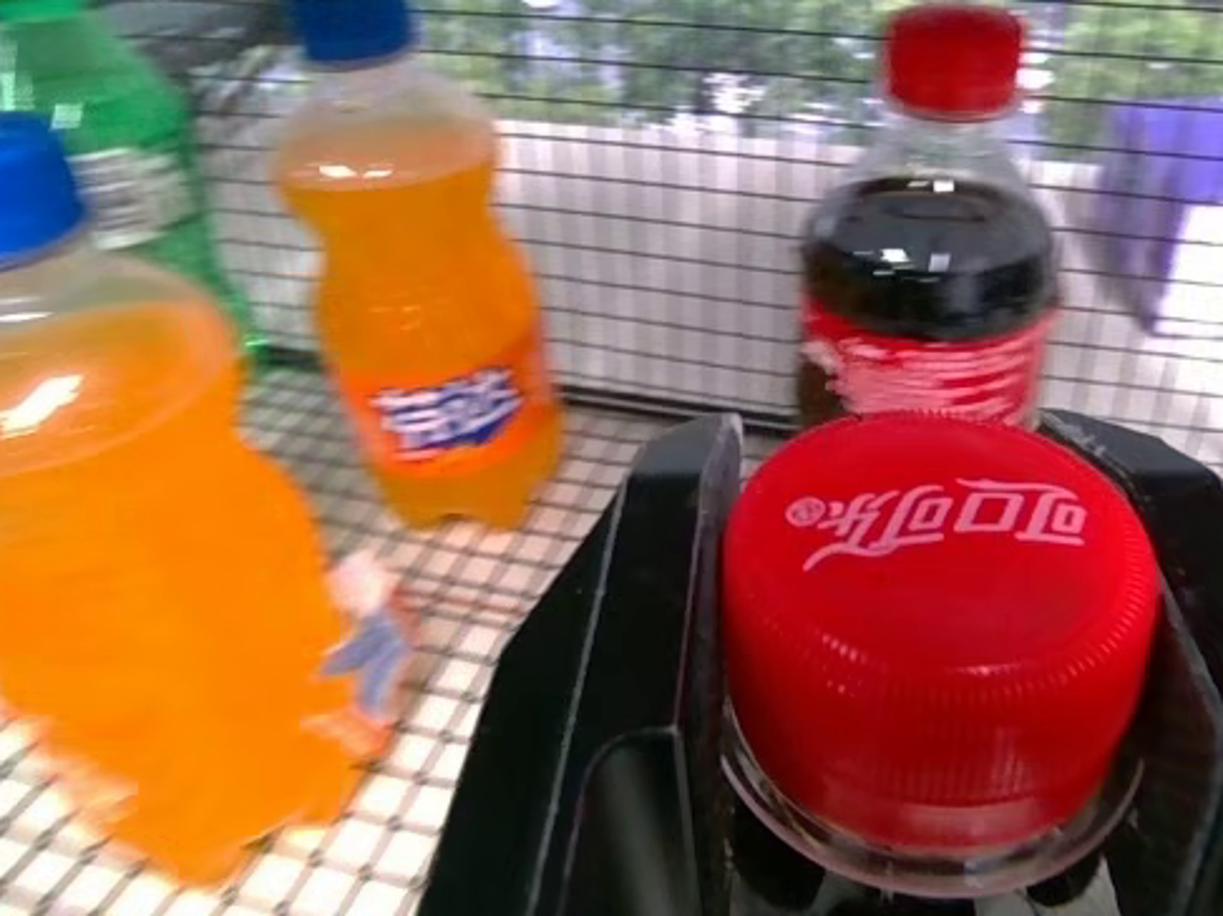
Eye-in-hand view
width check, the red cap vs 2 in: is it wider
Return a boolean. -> False
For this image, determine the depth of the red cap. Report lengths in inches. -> 2.5
